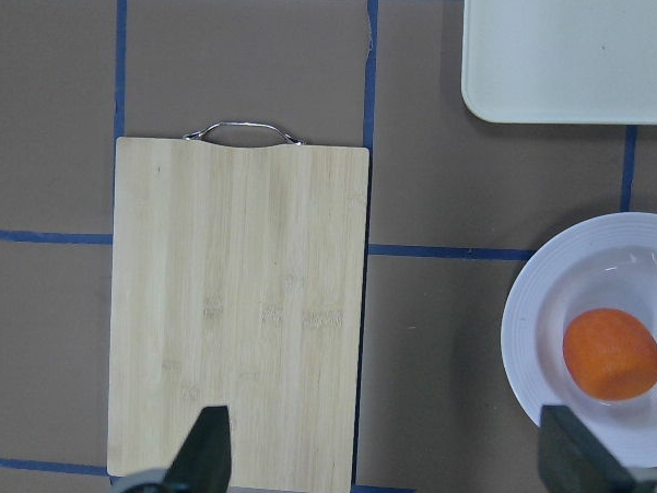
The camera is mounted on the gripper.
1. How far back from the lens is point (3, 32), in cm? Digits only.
50.3
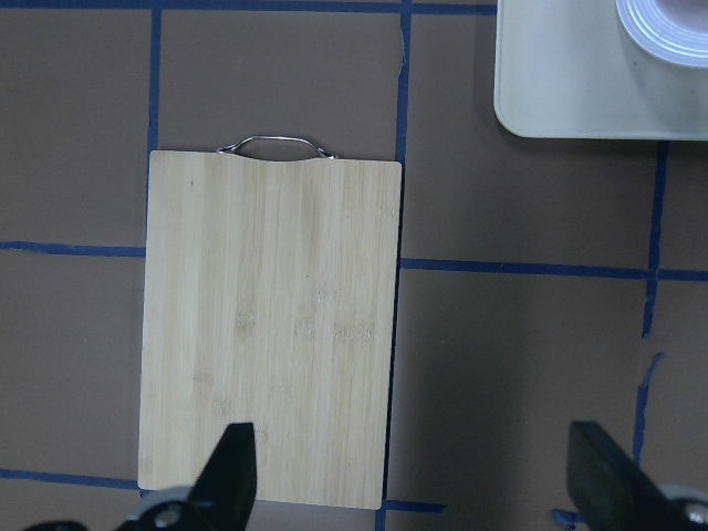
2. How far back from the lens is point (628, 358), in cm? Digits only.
47.8
